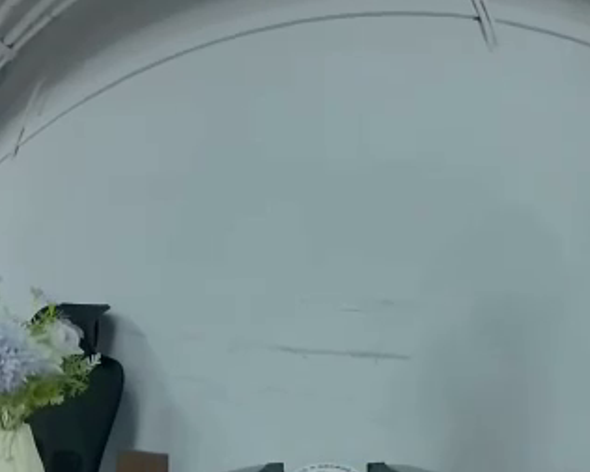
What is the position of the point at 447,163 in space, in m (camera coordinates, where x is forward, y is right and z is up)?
(0.651, 0.358, 0.193)

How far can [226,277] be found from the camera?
71.3 cm

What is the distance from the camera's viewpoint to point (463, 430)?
42.9 centimetres

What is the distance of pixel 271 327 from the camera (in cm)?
63.2

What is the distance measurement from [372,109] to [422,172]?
0.236 meters

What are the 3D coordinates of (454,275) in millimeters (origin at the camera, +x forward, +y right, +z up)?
(554, 344, -69)

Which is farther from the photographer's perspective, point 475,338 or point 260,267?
point 260,267

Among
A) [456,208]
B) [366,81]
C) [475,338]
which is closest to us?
[475,338]

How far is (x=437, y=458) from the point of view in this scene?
420 millimetres

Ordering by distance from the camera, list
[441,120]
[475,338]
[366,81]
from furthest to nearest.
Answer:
[366,81], [441,120], [475,338]

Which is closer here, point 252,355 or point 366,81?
point 252,355

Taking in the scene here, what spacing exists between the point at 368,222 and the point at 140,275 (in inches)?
26.25

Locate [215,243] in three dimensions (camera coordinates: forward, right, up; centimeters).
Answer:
(75.6, -21.0, -1.5)

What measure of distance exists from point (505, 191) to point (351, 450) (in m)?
0.706

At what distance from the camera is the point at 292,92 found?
0.864 metres

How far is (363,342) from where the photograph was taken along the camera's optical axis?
0.559m

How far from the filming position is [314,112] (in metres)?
0.810

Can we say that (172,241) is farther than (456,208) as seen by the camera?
Yes

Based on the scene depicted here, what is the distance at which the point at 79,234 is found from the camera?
988 mm

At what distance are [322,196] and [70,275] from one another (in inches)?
38.06

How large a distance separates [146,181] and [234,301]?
54.6cm

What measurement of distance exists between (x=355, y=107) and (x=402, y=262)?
0.454 m

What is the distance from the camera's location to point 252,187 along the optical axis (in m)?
0.780
